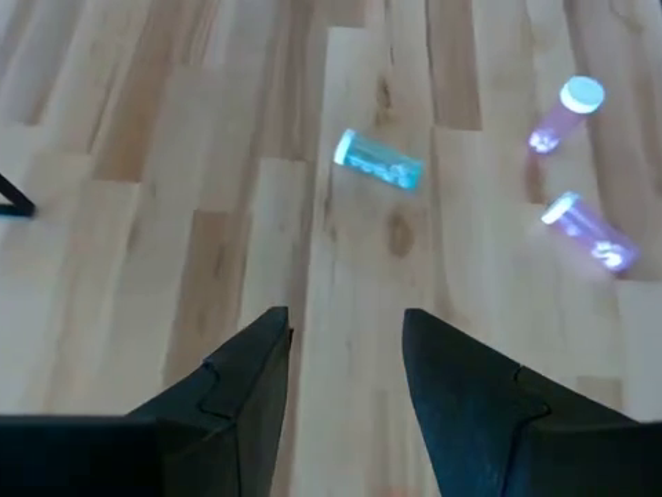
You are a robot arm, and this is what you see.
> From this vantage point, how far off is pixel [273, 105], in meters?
0.364 metres
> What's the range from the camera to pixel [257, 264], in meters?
0.311 metres
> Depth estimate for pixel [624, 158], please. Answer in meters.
0.365 metres
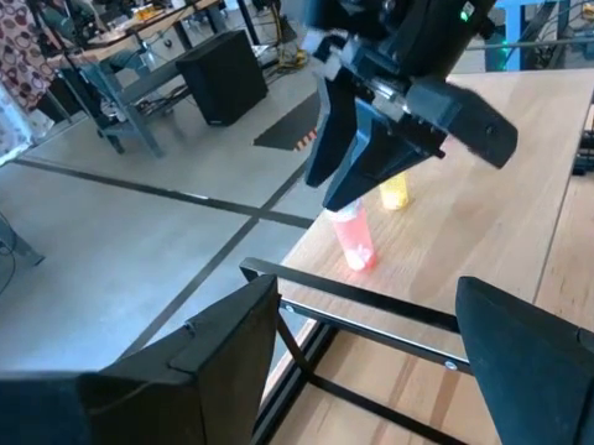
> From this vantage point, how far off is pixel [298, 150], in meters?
2.713 metres
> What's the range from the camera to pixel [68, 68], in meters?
3.372 metres
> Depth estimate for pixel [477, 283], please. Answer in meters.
0.096 metres
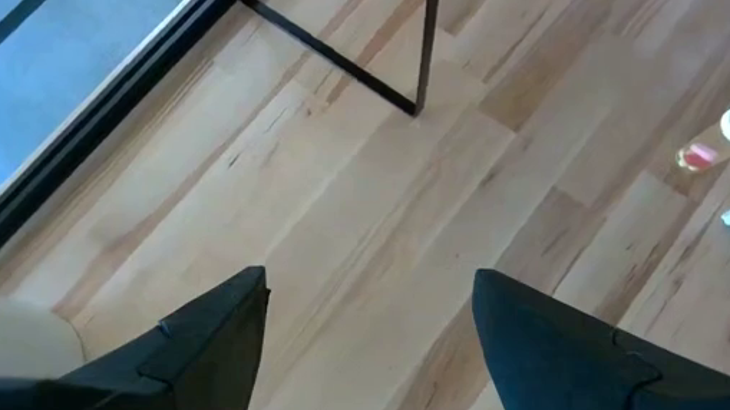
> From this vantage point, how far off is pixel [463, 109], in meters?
0.377 metres
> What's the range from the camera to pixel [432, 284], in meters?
0.337 metres
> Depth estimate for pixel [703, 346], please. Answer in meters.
0.317 metres
